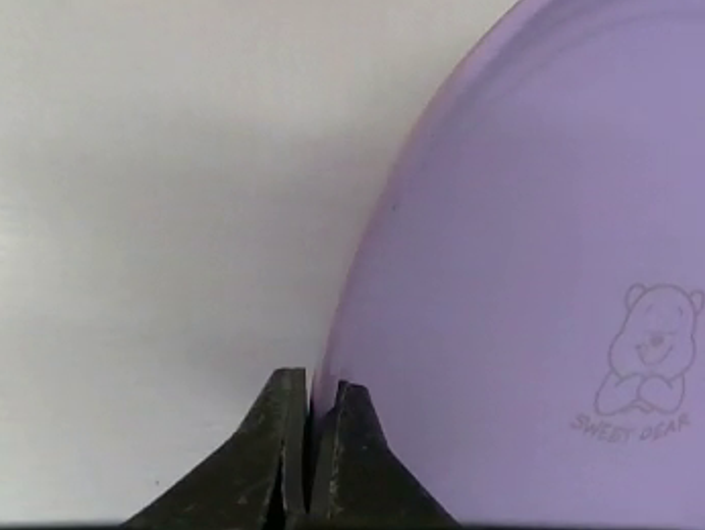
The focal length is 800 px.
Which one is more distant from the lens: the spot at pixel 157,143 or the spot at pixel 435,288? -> The spot at pixel 157,143
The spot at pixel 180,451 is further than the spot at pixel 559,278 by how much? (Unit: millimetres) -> 84mm
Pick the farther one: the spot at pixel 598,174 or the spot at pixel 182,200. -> The spot at pixel 182,200
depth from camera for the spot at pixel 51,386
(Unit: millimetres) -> 234mm
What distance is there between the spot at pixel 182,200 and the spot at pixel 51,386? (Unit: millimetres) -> 67mm
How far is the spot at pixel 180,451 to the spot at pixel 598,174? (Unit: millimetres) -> 156mm
